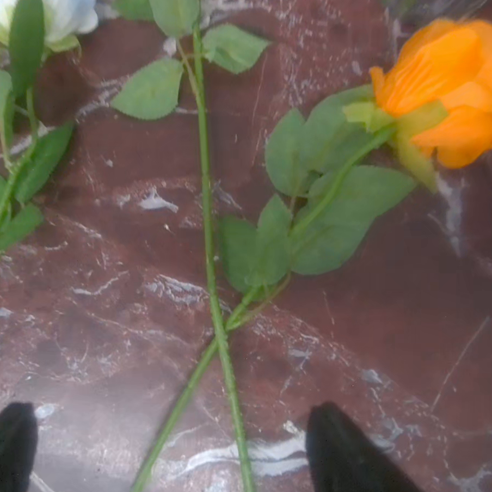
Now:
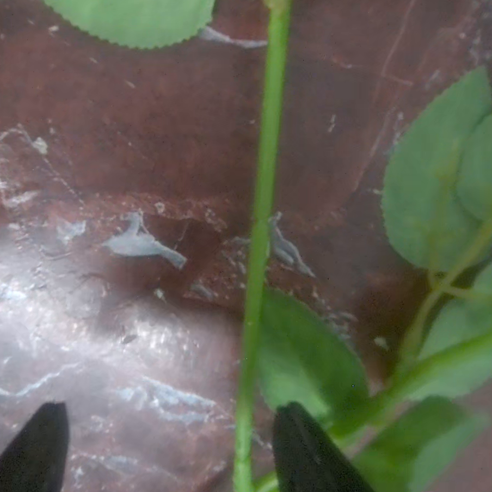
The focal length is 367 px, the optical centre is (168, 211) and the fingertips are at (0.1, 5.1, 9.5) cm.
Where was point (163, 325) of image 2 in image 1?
[169, 244]
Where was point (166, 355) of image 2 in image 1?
[172, 262]
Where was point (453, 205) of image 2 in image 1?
[299, 165]
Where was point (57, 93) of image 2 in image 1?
[117, 140]
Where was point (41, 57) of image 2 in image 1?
[111, 127]
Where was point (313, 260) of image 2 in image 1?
[239, 201]
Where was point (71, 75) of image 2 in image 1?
[122, 133]
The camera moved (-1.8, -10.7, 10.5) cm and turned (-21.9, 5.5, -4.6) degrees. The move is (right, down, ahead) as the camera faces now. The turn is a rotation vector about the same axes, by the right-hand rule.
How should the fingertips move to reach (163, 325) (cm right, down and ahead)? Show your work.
Same point in image 1: (169, 244)
Lens distortion: small
Corrected for the turn = (169, 244) rotated by (21.9, -5.5, 4.6) degrees = (136, 99)
Parallax in y = 99 − 325 = -226 px
Pixels from centre = 99 − 211 = -112 px
Depth = (focal length × move down − pixels from centre × move ahead) ÷ parallax = (367 × (-10.7) − (-112) × 10.5) ÷ (-226) = (-3926.9 − (-1176)) ÷ (-226) = -2750.9 ÷ (-226) = 12.2 cm
Right of the camera ≈ -0.2 cm
Down from the camera ≈ 3.5 cm
Offset = (right, down, depth) − fingertips = (-0.2, 3.5, 12.2) − (0.1, 5.1, 9.5) = (-0.3, -1.6, 2.7) cm
Between the fingers? no
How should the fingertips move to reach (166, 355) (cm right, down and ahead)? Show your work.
Same point in image 1: (172, 262)
Lens distortion: small
Corrected for the turn = (172, 262) rotated by (21.9, -5.5, 4.6) degrees = (138, 118)
Parallax in y = 118 − 355 = -237 px
Pixels from centre = 118 − 211 = -93 px
Depth = (focal length × move down − pixels from centre × move ahead) ÷ parallax = (367 × (-10.7) − (-93) × 10.5) ÷ (-237) = (-3926.9 − (-976.5)) ÷ (-237) = -2950.4 ÷ (-237) = 12.4 cm
Right of the camera ≈ -0.1 cm
Down from the camera ≈ 4.5 cm
Offset = (right, down, depth) − fingertips = (-0.1, 4.5, 12.4) − (0.1, 5.1, 9.5) = (-0.2, -0.6, 2.9) cm
Between the fingers? no
